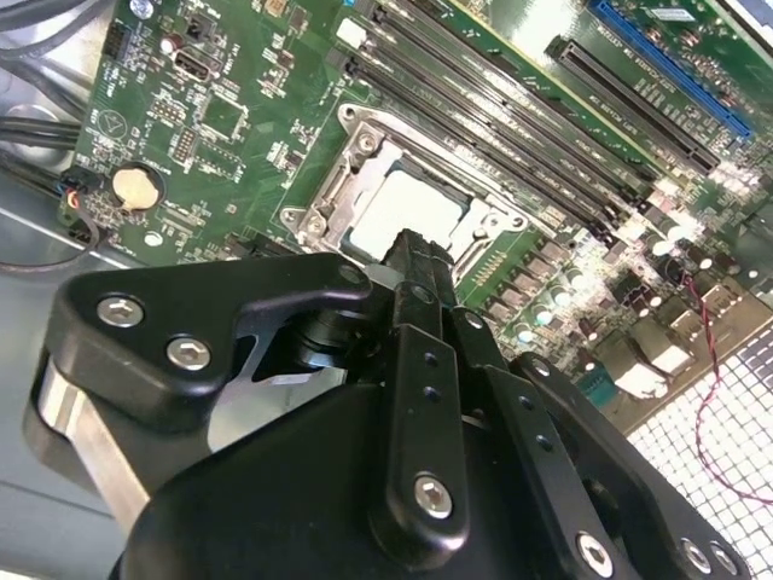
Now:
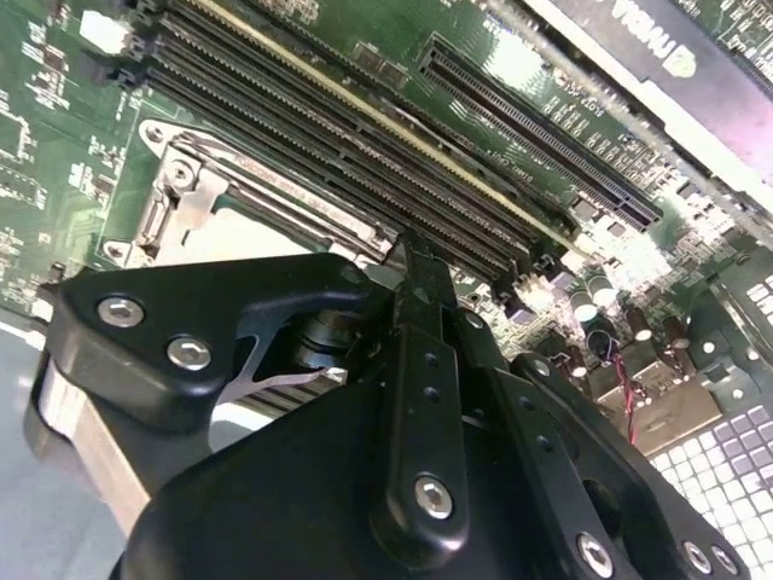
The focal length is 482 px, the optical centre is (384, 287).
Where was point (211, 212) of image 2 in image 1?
[385, 175]
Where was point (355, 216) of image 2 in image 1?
[489, 177]
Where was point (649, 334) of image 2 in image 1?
[710, 262]
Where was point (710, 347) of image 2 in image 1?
[754, 273]
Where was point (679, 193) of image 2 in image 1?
[727, 149]
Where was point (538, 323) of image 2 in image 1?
[620, 264]
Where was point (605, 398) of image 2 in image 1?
[677, 322]
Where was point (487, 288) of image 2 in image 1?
[586, 231]
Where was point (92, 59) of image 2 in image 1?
[340, 51]
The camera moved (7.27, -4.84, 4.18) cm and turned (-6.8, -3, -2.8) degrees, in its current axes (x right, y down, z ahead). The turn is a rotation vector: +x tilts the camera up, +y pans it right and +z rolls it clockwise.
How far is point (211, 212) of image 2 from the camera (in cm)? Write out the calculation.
Same point in image 1: (385, 175)
Lens distortion: small
Corrected for the turn = (385, 175) rotated by (6.8, 3, 2.8) degrees = (418, 113)
Shift in x = 418 - 211 = 207 px
Pixels from centre = 418 - 384 = 34 px
Depth = (focal length * move right - pixels from centre * move ahead) / shift = (482 * 7.27 - 34 * 4.18) / 207 = (3504.14 - 142.12) / 207 = 3362.02 / 207 = 16.2 cm
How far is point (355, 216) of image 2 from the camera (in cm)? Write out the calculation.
Same point in image 1: (489, 177)
Lens distortion: small
Corrected for the turn = (489, 177) rotated by (6.8, 3, 2.8) degrees = (527, 119)
Shift in x = 527 - 355 = 172 px
Pixels from centre = 527 - 384 = 143 px
Depth = (focal length * move right - pixels from centre * move ahead) / shift = (482 * 7.27 - 143 * 4.18) / 172 = (3504.14 - 597.74) / 172 = 2906.4 / 172 = 16.9 cm
